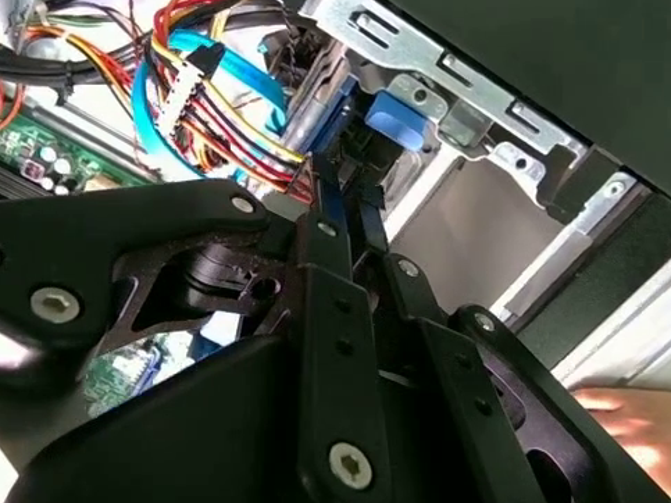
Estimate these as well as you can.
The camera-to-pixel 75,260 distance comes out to 75 mm.
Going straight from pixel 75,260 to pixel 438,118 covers 109 mm.
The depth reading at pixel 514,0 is 126 mm.
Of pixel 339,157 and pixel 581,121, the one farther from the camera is pixel 339,157.
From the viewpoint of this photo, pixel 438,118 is 153 mm away.
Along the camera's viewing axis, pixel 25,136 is 298 mm out.
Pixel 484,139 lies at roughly 162 mm from the camera.
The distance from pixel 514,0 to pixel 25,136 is 275 mm.
